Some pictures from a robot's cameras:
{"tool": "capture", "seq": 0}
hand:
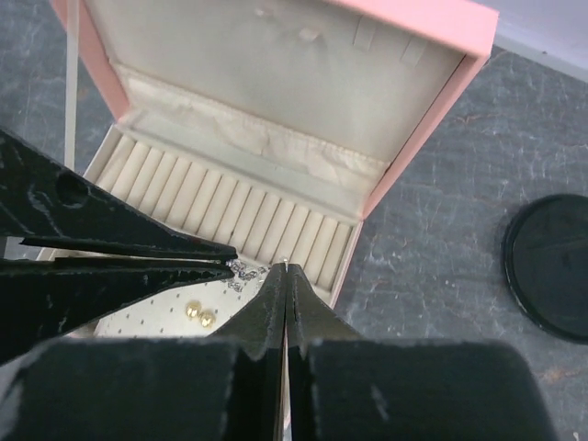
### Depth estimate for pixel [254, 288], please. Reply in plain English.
Looking through the camera, pixel [254, 288] is about 287 mm away.

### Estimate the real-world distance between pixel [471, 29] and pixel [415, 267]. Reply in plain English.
The distance from pixel [471, 29] to pixel [415, 267] is 264 mm.

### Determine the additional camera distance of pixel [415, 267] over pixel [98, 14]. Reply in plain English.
Pixel [415, 267] is farther from the camera than pixel [98, 14] by 143 mm.

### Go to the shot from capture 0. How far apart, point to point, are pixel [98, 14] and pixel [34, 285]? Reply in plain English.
Measured point to point, pixel [98, 14] and pixel [34, 285] are 224 mm apart.

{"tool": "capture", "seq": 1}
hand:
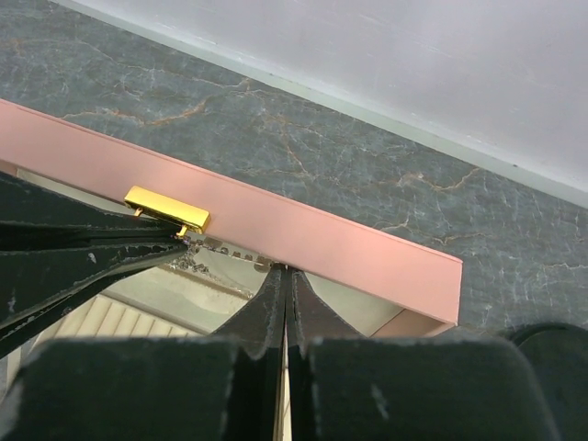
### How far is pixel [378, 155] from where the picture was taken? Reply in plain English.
Pixel [378, 155] is at a depth of 431 mm.

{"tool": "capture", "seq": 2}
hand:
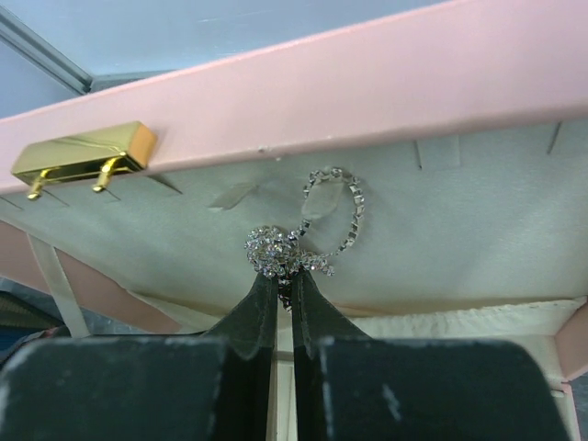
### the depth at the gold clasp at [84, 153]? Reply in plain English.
From the viewpoint of this photo, the gold clasp at [84, 153] is 86 mm away.

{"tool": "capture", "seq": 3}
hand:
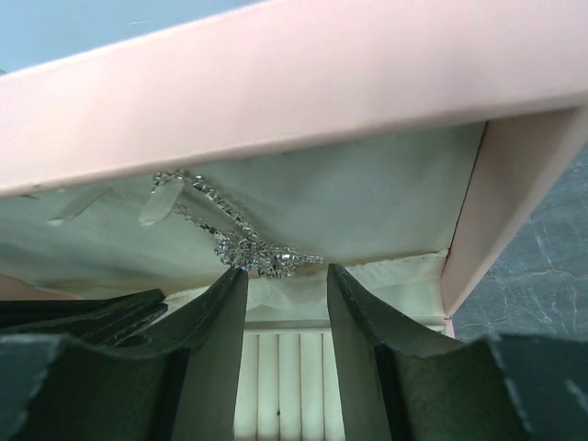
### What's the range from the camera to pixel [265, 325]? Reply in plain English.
The camera is separated from pixel [265, 325] by 214 mm.

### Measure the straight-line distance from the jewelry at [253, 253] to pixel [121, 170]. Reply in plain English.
The Euclidean distance from the jewelry at [253, 253] to pixel [121, 170] measures 92 mm.

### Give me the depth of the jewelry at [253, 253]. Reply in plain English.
Seen from the camera, the jewelry at [253, 253] lies at a depth of 168 mm.

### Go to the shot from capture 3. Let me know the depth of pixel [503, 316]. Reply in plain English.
The z-distance from the camera to pixel [503, 316] is 246 mm.

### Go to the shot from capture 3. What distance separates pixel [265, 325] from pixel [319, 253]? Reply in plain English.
A string stretched from pixel [265, 325] to pixel [319, 253] would measure 65 mm.

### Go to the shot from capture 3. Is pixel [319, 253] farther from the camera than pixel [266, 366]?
no

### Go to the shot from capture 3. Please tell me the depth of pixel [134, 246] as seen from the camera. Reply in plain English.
Measured from the camera, pixel [134, 246] is 172 mm away.

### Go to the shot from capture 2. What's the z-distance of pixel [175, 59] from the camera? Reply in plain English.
Pixel [175, 59] lies at roughly 477 mm from the camera.

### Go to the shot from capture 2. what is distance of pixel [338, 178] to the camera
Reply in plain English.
The camera is separated from pixel [338, 178] by 86 mm.

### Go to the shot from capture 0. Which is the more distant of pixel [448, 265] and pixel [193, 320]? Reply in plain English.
Of the two, pixel [448, 265] and pixel [193, 320], the farther is pixel [448, 265].

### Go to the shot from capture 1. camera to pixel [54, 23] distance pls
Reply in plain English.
From the lens, pixel [54, 23] is about 467 mm away.

